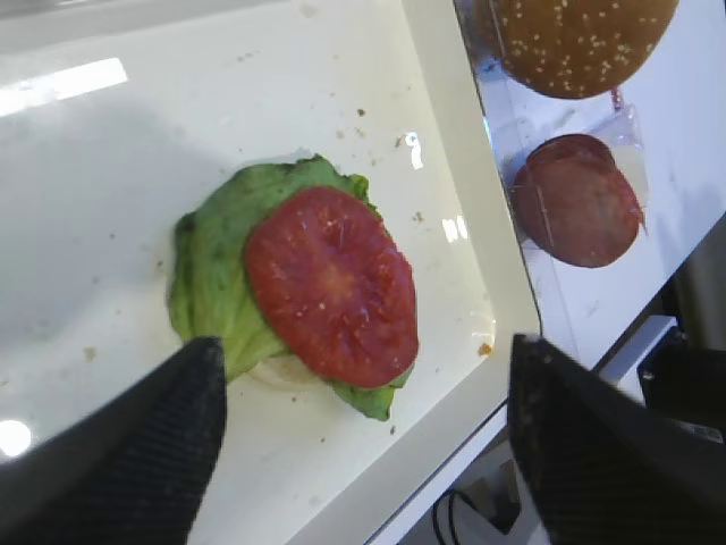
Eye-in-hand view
The scene depth at the spot at (394, 269) is 229 millimetres.
The distance from the camera to the spot at (75, 269) is 185 millimetres.
For the spot at (245, 333) versus the spot at (415, 148), closer to the camera is the spot at (245, 333).
